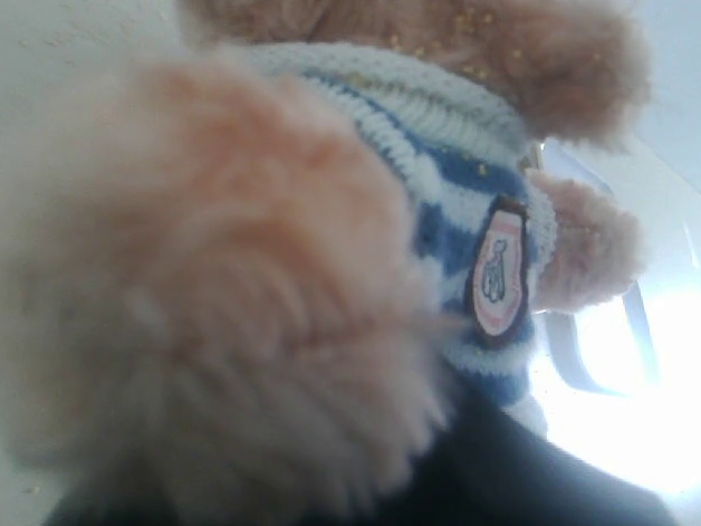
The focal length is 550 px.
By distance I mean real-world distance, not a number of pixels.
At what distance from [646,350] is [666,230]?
35.1 centimetres

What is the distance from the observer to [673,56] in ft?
2.817

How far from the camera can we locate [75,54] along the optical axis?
25.0cm

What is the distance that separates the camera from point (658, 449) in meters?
0.565

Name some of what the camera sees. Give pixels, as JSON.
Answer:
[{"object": "dark mass", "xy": [518, 486]}]

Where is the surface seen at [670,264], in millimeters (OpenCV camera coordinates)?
(482, 1, 840)

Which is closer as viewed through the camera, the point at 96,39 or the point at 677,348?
the point at 96,39

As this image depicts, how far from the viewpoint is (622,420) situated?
530 millimetres

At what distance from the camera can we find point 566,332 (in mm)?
503

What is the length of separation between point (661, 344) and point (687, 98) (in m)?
0.514

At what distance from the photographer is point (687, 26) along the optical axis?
811 millimetres

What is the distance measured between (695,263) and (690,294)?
5.36 inches

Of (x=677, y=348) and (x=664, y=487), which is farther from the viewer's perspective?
(x=677, y=348)

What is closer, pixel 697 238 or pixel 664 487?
pixel 664 487

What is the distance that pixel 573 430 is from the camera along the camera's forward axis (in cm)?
46.2

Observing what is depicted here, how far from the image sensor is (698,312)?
0.857 meters

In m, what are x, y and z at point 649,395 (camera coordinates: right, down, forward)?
(0.313, 0.139, 0.590)

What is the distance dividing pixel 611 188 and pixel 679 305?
0.206 meters
